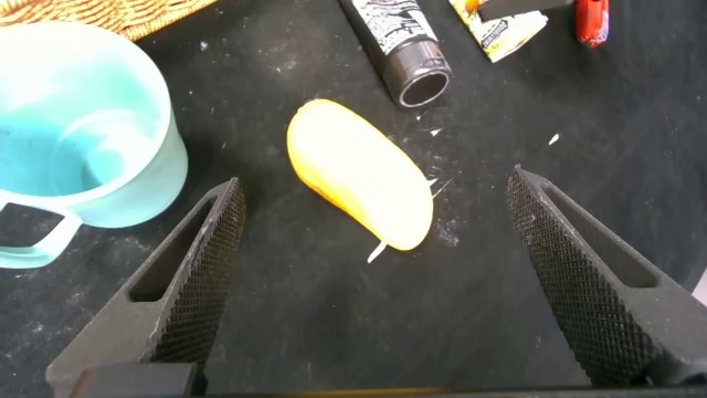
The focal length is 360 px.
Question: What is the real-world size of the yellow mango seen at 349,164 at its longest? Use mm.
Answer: 115 mm

